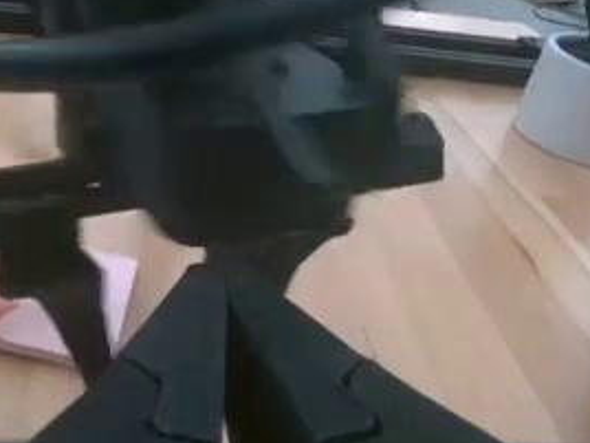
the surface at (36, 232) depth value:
18.0 cm
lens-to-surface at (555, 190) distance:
55.1 cm
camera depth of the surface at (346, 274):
41.0 cm
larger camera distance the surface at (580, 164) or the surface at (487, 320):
the surface at (580, 164)
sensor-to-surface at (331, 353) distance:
7.7 cm
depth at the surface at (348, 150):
16.2 cm
